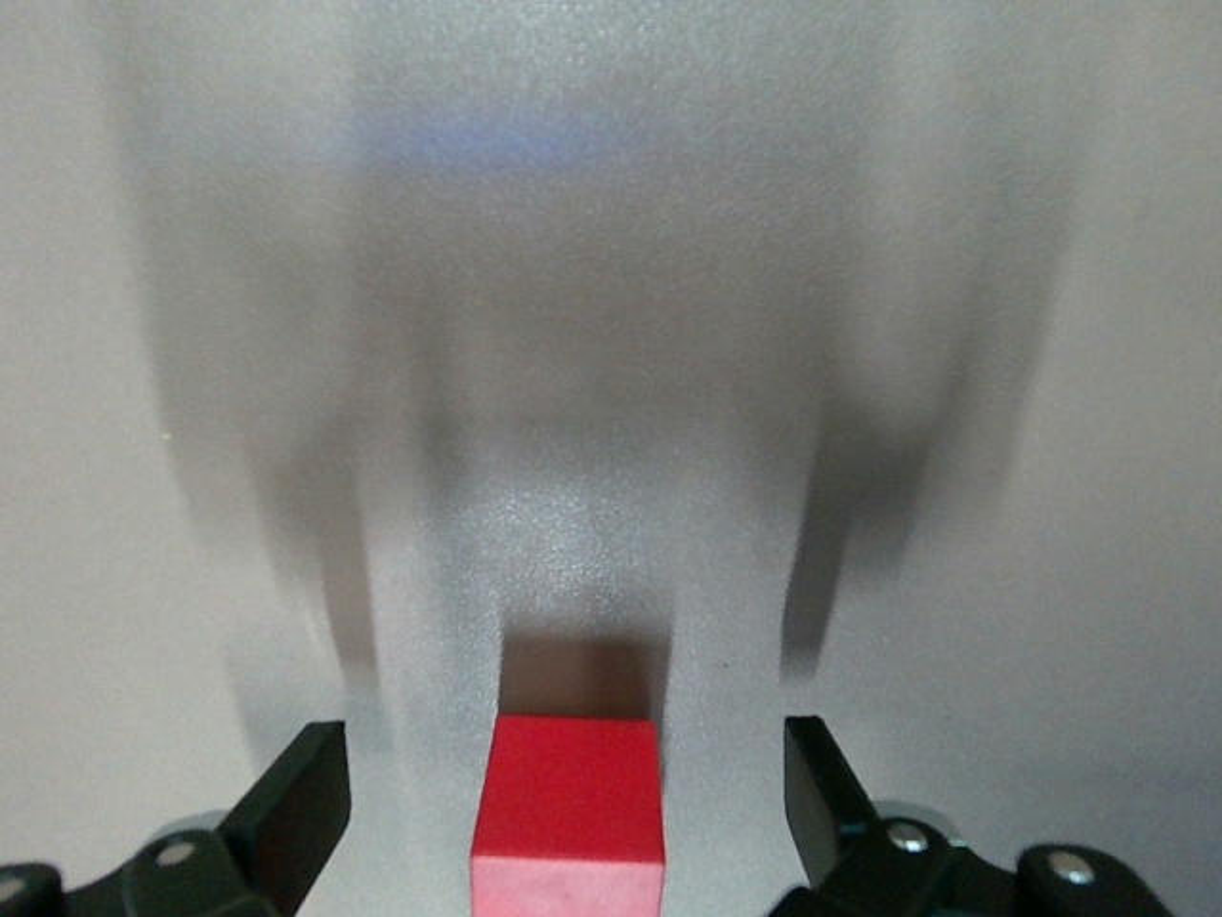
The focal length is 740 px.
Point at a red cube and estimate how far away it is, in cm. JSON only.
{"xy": [566, 845], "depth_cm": 13.3}
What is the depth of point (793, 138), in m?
0.116
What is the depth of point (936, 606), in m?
0.152
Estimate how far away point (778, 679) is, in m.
0.160
